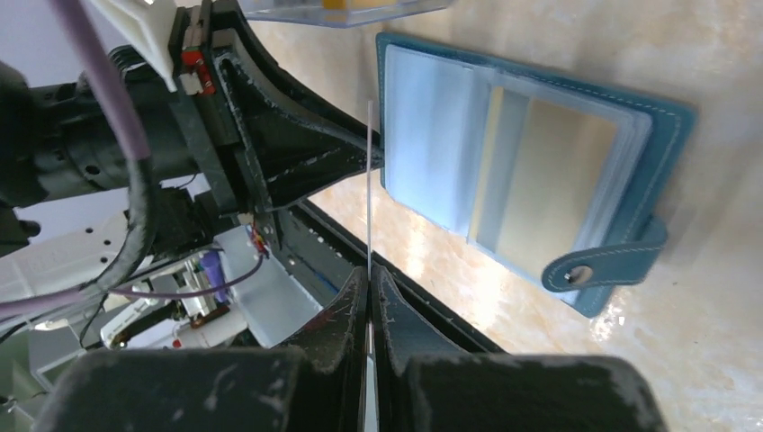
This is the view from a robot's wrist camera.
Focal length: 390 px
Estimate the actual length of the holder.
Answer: It measures roughly 15.0 centimetres.
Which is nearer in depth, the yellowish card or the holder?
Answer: Going with the yellowish card.
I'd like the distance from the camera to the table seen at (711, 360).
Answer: Roughly 15.4 centimetres from the viewpoint.
